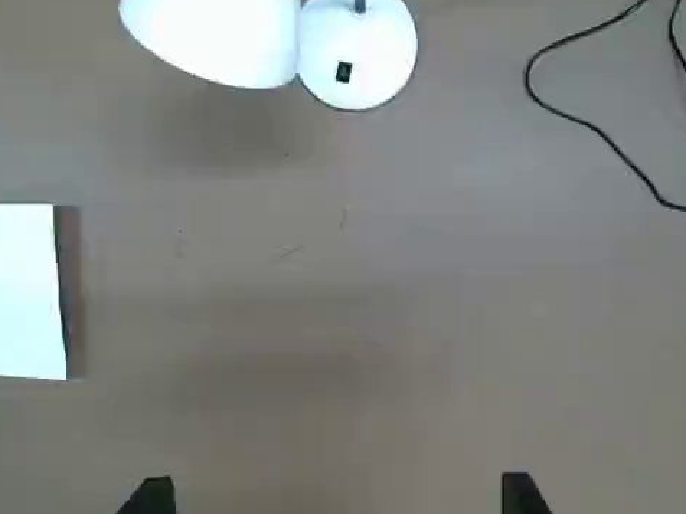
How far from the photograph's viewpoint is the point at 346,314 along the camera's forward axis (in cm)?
65.7

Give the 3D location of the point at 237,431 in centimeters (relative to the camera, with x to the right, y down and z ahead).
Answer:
(-12.8, 21.3, 67.7)

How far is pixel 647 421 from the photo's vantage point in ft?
2.04

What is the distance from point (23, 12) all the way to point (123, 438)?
0.52 m

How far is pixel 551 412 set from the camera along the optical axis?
635 millimetres

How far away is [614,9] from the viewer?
0.60m

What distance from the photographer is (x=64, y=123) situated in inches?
26.75

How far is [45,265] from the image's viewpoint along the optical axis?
27.29 inches

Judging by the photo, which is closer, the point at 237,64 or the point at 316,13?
the point at 237,64

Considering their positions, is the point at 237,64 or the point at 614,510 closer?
the point at 237,64

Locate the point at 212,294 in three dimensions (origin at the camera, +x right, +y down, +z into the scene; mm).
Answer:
(-155, 45, 674)

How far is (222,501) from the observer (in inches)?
26.87

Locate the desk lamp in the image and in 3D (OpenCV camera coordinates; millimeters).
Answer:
(356, 52), at (16, -225, 624)

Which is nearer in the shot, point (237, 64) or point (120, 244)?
point (237, 64)

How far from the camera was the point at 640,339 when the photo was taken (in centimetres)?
62.0

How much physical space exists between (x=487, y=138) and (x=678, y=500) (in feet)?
1.58

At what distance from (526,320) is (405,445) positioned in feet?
0.68

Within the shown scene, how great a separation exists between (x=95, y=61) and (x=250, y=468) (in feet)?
1.69
